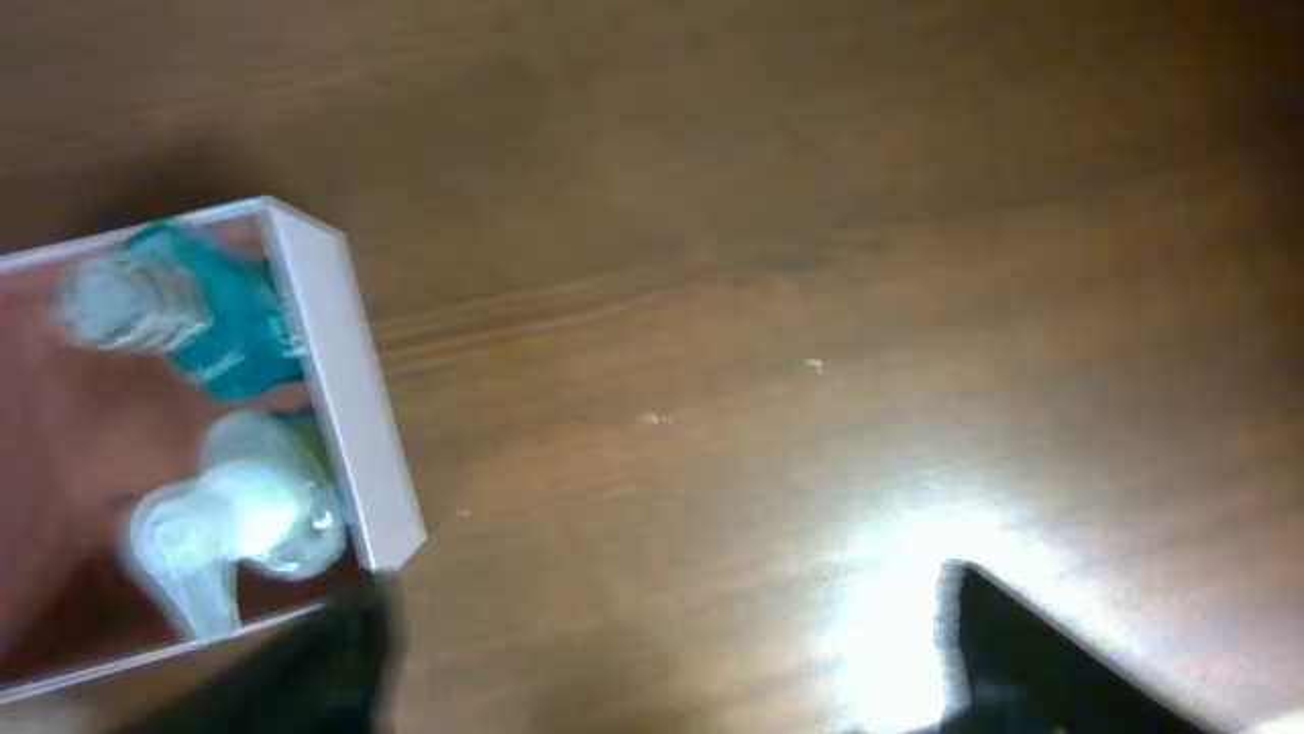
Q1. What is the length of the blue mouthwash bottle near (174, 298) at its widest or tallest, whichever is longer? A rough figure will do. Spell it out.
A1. nine centimetres

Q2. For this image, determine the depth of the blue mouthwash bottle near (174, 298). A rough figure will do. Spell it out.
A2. twenty-three centimetres

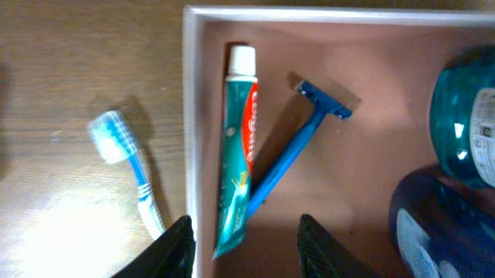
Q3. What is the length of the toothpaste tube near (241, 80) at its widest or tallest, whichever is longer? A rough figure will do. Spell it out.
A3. fifteen centimetres

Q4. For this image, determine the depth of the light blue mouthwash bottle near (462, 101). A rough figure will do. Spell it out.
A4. fifteen centimetres

